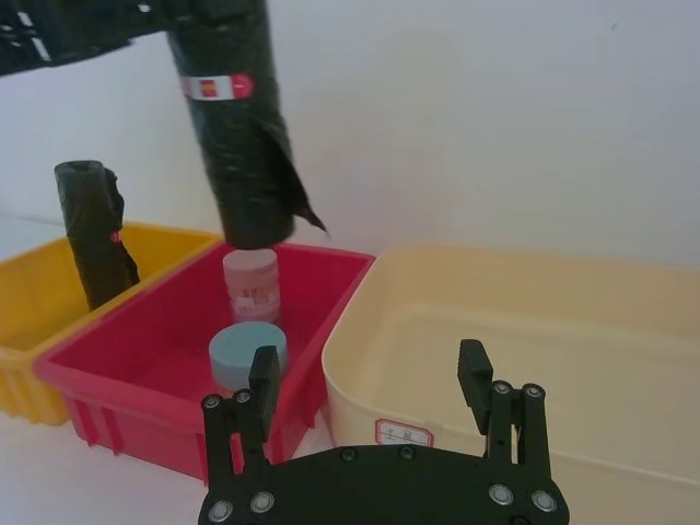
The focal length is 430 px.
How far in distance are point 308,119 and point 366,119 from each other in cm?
7.0

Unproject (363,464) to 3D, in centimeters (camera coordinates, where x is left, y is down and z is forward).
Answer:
(-0.3, 5.3, 11.1)

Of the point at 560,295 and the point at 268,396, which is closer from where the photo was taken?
the point at 268,396

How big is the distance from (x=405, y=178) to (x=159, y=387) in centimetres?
33.2

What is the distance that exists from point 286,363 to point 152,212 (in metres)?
0.450

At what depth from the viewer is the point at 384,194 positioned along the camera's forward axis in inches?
20.20

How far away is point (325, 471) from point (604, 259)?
1.335ft

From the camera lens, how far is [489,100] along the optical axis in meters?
0.434

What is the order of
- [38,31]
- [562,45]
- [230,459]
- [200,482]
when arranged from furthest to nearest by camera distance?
[562,45]
[200,482]
[38,31]
[230,459]

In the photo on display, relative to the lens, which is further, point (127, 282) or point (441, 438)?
point (127, 282)

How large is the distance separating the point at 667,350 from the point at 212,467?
45.1 cm

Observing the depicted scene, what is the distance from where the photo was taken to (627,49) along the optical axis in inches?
14.95

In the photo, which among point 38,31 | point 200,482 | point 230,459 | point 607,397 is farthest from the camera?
point 607,397

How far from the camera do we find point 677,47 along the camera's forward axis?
36.9 centimetres

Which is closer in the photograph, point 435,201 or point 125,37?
point 125,37

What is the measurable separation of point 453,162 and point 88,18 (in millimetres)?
381

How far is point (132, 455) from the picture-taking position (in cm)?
29.9

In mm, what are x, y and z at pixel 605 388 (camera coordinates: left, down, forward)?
(-221, 110, 371)

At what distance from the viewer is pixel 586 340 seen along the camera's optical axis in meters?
0.429

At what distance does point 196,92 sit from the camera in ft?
0.696

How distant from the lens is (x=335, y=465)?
0.364 ft

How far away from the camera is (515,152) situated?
1.472 ft

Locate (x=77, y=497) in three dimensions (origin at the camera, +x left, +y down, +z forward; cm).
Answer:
(17.7, 15.2, 27.4)
